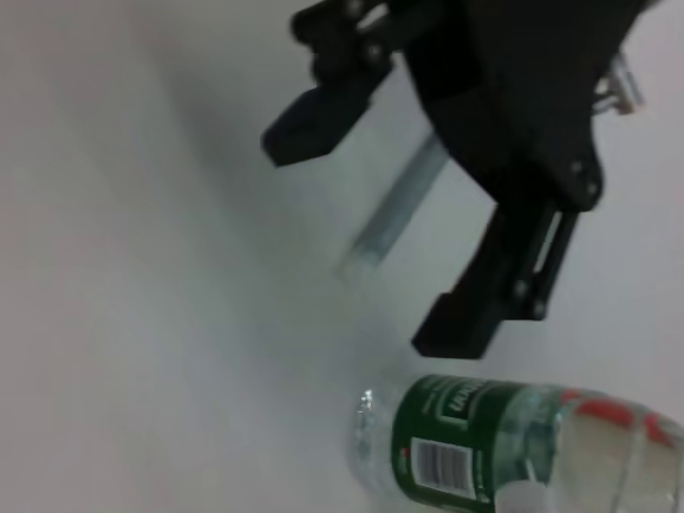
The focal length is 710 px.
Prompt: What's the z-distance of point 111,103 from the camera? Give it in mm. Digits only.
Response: 256

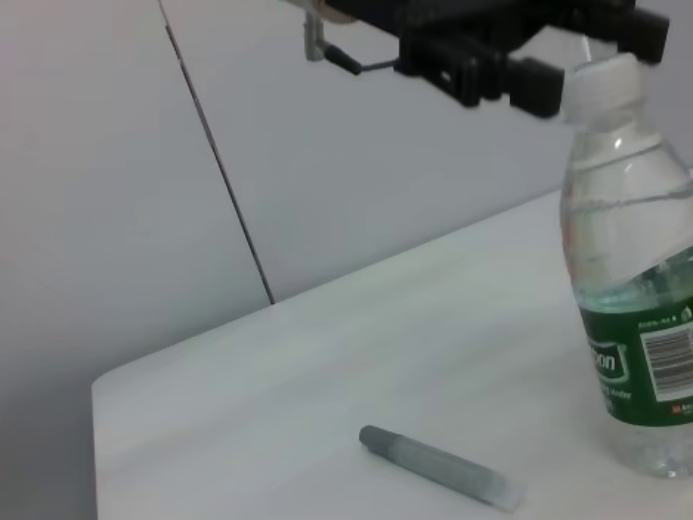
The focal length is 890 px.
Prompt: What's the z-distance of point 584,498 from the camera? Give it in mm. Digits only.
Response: 388

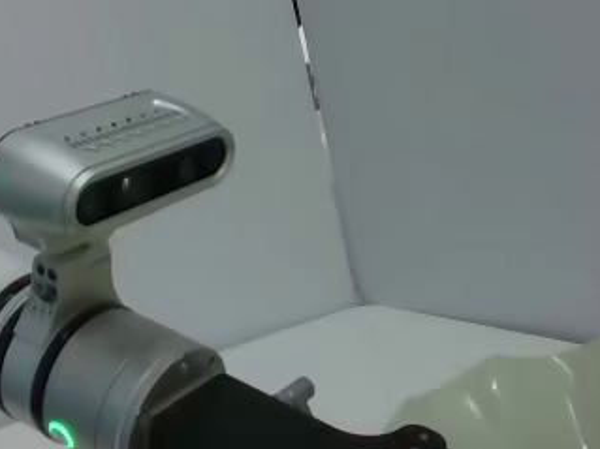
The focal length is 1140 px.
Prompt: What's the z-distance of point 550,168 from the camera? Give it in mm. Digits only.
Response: 785

